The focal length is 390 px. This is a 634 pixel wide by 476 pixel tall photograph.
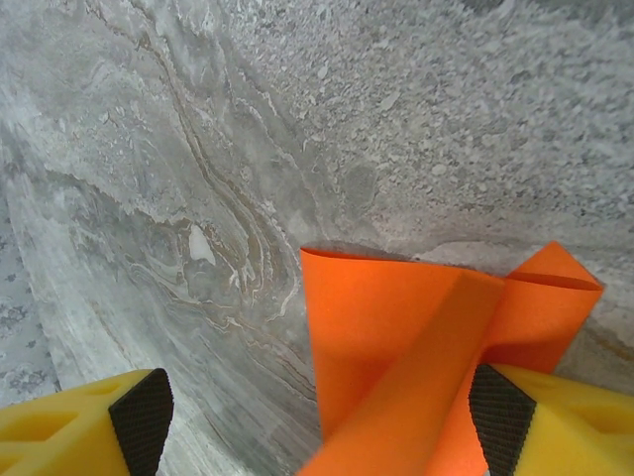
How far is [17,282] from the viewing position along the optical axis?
0.61 m

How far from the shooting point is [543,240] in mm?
77

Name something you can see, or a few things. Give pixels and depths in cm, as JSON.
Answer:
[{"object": "folded paper", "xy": [396, 336], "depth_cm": 10.5}]

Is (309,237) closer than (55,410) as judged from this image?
No

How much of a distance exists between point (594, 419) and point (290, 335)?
0.10 meters

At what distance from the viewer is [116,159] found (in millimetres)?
219

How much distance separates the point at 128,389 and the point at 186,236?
11.1cm

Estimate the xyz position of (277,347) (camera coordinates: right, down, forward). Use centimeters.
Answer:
(-1.6, 4.3, 15.3)

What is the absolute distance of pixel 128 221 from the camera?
0.23 m

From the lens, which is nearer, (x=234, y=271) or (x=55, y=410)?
(x=55, y=410)

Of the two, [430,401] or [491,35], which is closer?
[491,35]

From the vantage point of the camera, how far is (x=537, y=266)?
79 mm

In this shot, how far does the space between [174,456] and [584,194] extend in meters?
0.31

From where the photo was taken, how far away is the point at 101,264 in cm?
28.9

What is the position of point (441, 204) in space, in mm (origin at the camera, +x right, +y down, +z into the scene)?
(29, -8, 90)

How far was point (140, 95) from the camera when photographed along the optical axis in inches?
7.08

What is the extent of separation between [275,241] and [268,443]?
103mm

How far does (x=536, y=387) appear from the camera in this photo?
0.08m
